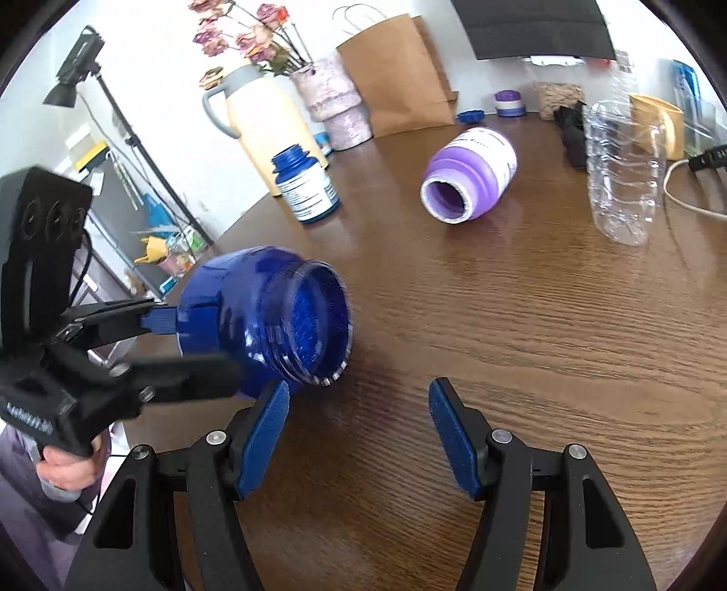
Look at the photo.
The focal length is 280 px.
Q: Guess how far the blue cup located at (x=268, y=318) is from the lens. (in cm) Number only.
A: 11.5
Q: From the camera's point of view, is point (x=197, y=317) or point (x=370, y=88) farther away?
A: point (x=370, y=88)
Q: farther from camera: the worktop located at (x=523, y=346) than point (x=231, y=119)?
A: no
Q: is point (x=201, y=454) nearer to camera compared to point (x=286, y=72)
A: yes
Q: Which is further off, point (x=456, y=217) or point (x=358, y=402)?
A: point (x=456, y=217)
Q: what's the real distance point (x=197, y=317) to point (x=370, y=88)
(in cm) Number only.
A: 61.9
